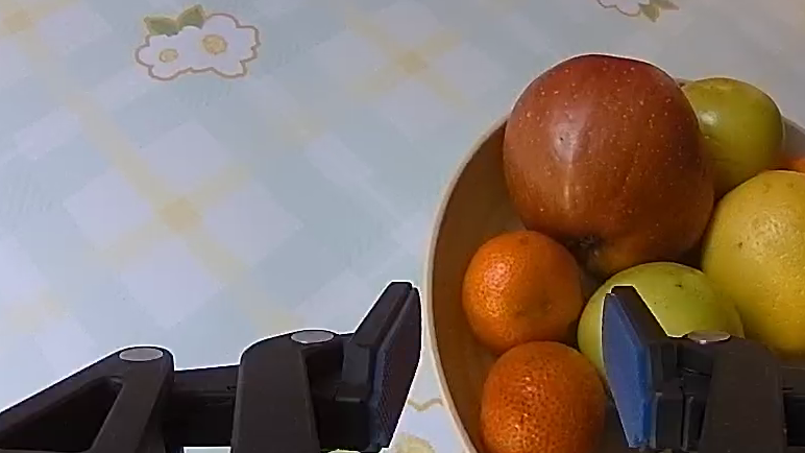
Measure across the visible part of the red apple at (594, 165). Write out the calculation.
Actual span ≈ 6.0 cm
Edges: (508, 188), (703, 137)
Span in the image = √((703 - 508)² + (188 - 137)²) = 202 px
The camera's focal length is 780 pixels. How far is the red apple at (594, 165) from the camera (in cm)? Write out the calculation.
Depth = focal length × actual span / span in the image = 780 × 6.0 / 202 = 23.2 cm
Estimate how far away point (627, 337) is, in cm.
12.3
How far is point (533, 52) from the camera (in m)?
0.319
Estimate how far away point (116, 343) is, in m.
0.192
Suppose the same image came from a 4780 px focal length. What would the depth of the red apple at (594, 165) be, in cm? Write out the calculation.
Depth = focal length × actual span / span in the image = 4780 × 6.0 / 202 = 142.0 cm
